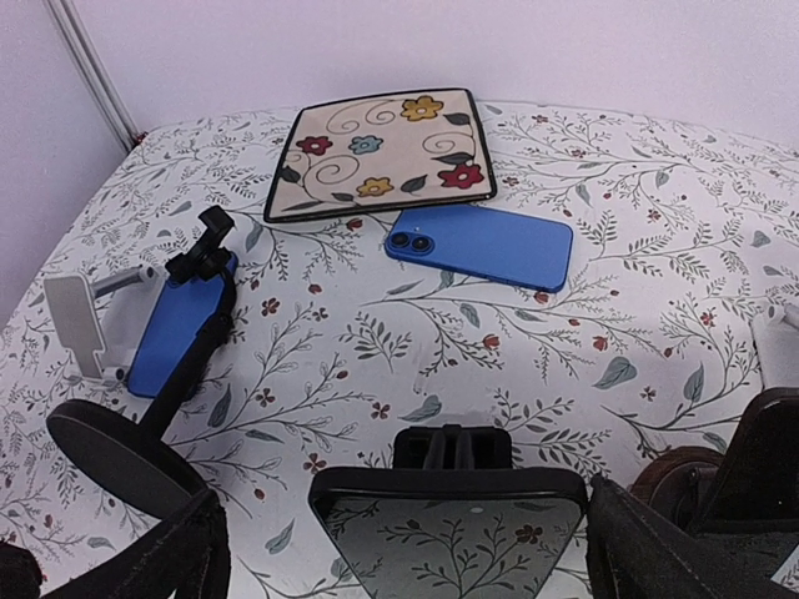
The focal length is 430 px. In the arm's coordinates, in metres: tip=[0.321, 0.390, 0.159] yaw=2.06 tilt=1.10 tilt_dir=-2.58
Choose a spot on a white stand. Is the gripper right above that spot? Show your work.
White stand: at (104, 346)
Where the gripper would land: (406, 514)
Gap right in the picture ≈ -0.250 m
Gap up in the picture ≈ 0.126 m
Picture right, in the arm's axes = (cos(yaw), sin(yaw)) = (cos(2.06), sin(2.06)) = (-0.470, 0.883)
Picture up, in the arm's axes = (-sin(yaw), cos(yaw)) = (-0.883, -0.470)
Move = gap right × picture right + gap up × picture up = -0.250 × (-0.470, 0.883) + 0.126 × (-0.883, -0.470) = (0.006, -0.280) m
Goal = tip + move = (0.321, 0.390) + (0.006, -0.280) = (0.327, 0.110) m
Length of the move = √(0.006² + (-0.280)²) = 0.280 m
Lined up (within 0.02 m)? 0.280 ≥ 0.02, so no
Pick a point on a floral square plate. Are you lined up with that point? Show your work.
Floral square plate: at (390, 150)
Where the gripper would land: (406, 514)
Gap right in the picture ≈ -0.028 m
Gap up in the picture ≈ 0.360 m
Picture right, in the arm's axes = (cos(yaw), sin(yaw)) = (cos(2.06), sin(2.06)) = (-0.470, 0.883)
Picture up, in the arm's axes = (-sin(yaw), cos(yaw)) = (-0.883, -0.470)
Move = gap right × picture right + gap up × picture up = -0.028 × (-0.470, 0.883) + 0.360 × (-0.883, -0.470) = (-0.305, -0.194) m
Goal = tip + move = (0.321, 0.390) + (-0.305, -0.194) = (0.016, 0.196) m
Length of the move = √((-0.305)² + (-0.194)²) = 0.361 m
Lined up (within 0.02 m)? 0.361 ≥ 0.02, so no
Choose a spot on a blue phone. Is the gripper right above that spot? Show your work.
Blue phone: at (519, 250)
Where the gripper would land: (406, 514)
Gap right in the picture ≈ 0.073 m
Gap up in the picture ≈ 0.207 m
Picture right, in the arm's axes = (cos(yaw), sin(yaw)) = (cos(2.06), sin(2.06)) = (-0.470, 0.883)
Picture up, in the arm's axes = (-sin(yaw), cos(yaw)) = (-0.883, -0.470)
Move = gap right × picture right + gap up × picture up = 0.073 × (-0.470, 0.883) + 0.207 × (-0.883, -0.470) = (-0.217, -0.033) m
Goal = tip + move = (0.321, 0.390) + (-0.217, -0.033) = (0.104, 0.357) m
Length of the move = √((-0.217)² + (-0.033)²) = 0.219 m
Lined up (within 0.02 m)? 0.219 ≥ 0.02, so no
